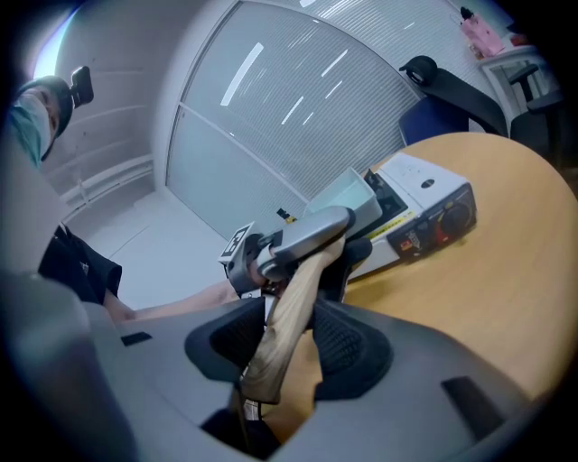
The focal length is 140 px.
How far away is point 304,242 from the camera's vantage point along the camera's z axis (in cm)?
11.7

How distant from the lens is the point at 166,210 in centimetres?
137.2

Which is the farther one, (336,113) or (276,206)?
(276,206)

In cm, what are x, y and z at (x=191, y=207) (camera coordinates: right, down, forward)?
(-120.2, -28.8, 145.4)

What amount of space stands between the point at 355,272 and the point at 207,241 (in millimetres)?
1657

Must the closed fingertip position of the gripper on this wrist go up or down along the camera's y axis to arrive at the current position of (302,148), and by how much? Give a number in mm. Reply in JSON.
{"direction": "up", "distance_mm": 613}

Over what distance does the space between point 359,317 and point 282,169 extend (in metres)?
1.029

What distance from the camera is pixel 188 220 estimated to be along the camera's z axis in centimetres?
145.5

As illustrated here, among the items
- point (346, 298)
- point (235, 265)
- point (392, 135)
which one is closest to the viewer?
point (235, 265)

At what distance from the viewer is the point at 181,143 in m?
1.014

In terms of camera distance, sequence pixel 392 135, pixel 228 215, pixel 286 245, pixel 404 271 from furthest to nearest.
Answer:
pixel 228 215 → pixel 392 135 → pixel 404 271 → pixel 286 245

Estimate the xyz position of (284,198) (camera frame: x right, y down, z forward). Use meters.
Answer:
(-0.040, -0.262, 1.082)

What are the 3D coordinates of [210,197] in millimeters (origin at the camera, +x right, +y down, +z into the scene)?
(-821, -347, 1283)

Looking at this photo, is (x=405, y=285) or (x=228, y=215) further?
(x=228, y=215)

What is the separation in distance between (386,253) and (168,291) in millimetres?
1705

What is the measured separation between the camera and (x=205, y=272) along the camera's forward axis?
1316 mm

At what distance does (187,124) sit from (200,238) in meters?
1.215

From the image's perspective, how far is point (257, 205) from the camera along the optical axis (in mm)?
1188

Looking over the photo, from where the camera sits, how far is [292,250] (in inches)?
4.82

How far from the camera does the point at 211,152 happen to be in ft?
3.288

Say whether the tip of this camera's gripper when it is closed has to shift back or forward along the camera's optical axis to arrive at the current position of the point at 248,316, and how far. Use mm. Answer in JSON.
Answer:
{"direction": "back", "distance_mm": 23}

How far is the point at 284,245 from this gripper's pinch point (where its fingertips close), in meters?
0.043

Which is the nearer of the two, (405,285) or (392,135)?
(405,285)

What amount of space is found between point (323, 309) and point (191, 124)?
1592 millimetres

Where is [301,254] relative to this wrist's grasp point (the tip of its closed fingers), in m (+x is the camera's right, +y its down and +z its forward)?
(0.017, -0.031, 0.017)

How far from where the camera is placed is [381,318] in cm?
6.4

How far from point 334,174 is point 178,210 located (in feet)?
5.967
